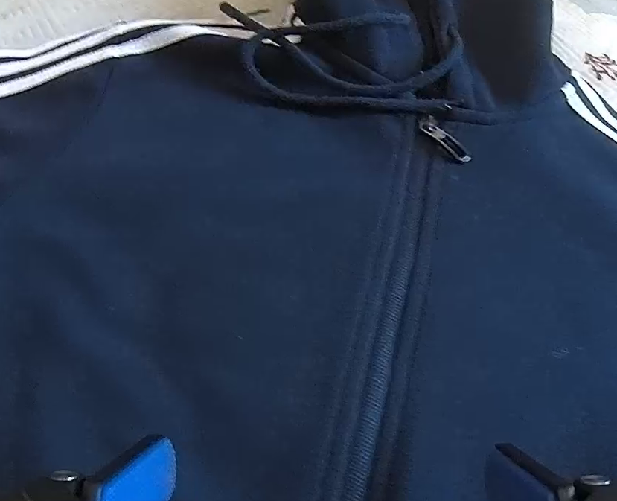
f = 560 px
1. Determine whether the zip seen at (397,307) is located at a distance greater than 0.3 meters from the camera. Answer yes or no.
no
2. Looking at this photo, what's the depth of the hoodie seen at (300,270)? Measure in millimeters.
253 millimeters
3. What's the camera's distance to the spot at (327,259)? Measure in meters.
0.256 meters
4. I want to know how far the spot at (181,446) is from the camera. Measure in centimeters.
20.6 centimeters
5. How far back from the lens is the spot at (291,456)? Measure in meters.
0.206 meters
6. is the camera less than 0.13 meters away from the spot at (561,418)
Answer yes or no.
no
